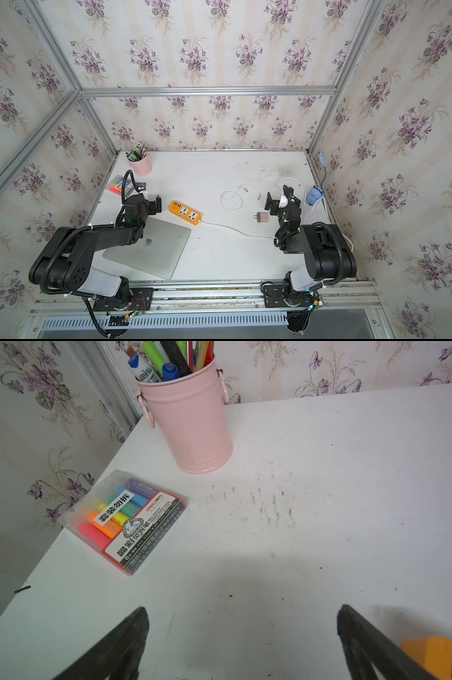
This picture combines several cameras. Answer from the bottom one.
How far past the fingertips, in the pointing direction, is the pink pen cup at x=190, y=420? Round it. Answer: 19 cm
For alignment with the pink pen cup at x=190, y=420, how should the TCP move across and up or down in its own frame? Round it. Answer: 7 cm to the left, then 7 cm up
